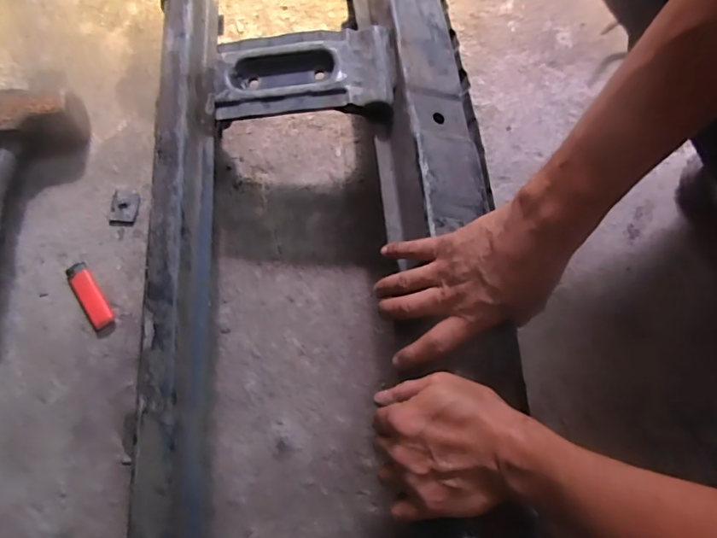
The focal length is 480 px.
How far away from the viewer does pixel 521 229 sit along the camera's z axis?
14.12 inches

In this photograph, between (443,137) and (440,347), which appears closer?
(440,347)

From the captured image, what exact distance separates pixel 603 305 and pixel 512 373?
189 mm

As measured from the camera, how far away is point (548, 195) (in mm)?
343

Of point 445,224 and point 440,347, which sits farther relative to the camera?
point 445,224

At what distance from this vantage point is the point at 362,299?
0.546 metres

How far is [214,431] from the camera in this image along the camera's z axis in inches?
19.79

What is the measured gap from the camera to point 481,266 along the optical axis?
0.376m

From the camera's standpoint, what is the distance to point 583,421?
1.697 ft

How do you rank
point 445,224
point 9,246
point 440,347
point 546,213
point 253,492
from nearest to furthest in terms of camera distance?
1. point 546,213
2. point 440,347
3. point 445,224
4. point 253,492
5. point 9,246

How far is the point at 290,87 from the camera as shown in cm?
48.1

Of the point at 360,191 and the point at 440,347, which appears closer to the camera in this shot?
the point at 440,347

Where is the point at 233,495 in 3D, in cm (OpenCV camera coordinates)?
(-12.6, 22.8, 48.5)

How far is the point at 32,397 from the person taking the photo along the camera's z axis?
0.506m

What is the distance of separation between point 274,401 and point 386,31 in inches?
16.02

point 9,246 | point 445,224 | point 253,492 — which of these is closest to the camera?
point 445,224

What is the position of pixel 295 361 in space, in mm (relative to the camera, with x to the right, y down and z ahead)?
(-69, 101, 527)

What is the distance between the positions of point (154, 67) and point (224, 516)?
537mm

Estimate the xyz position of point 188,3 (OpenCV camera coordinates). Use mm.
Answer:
(-196, -305, 553)

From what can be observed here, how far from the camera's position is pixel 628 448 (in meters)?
0.513

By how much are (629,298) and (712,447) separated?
0.175 m

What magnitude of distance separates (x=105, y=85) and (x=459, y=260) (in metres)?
0.510

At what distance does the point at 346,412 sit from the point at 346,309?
4.39 inches
